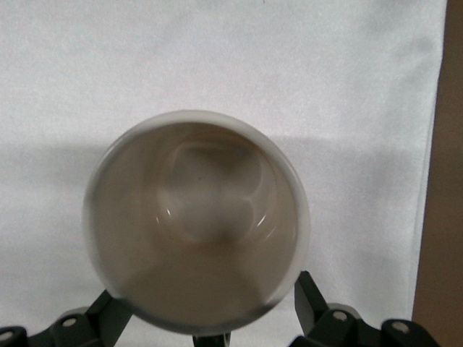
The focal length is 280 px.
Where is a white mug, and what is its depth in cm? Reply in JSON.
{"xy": [197, 228], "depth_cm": 18.2}
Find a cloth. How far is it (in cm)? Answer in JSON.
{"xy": [333, 79], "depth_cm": 17.4}
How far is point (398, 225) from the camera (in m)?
0.180
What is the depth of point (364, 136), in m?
0.176
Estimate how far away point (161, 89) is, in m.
0.184
